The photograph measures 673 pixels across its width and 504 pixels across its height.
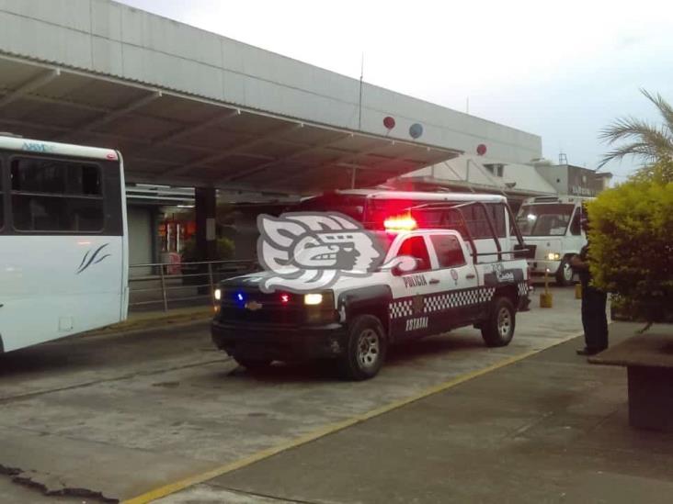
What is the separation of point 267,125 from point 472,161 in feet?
58.7

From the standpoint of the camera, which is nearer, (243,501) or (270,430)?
(243,501)

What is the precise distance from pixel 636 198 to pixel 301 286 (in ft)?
12.8

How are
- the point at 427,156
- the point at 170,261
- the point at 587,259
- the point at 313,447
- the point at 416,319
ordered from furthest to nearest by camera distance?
the point at 170,261 → the point at 427,156 → the point at 416,319 → the point at 587,259 → the point at 313,447

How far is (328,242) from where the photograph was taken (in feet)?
34.8

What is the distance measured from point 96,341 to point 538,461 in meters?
9.47

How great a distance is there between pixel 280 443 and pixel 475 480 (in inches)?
71.2

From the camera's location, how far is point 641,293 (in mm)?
6449

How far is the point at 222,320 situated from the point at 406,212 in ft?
16.3

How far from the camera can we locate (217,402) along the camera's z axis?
8125 mm

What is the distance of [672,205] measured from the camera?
6.09 meters

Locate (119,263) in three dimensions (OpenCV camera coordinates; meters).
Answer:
(-3.09, 0.17, 10.73)

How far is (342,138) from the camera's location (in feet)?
57.3

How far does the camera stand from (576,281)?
82.9ft

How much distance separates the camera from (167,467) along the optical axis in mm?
5762

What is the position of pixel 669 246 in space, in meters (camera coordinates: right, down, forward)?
(2.78, -0.05, 6.27)

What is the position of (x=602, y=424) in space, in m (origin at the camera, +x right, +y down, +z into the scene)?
(2.44, 1.59, 6.91)

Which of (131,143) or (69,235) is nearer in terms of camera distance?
(69,235)

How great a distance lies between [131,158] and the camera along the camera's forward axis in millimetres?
16625

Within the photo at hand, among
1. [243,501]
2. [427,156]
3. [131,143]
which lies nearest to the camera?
[243,501]

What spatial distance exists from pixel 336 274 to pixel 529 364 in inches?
120

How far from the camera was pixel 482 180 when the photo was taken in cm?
3216

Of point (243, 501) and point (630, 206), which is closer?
point (243, 501)
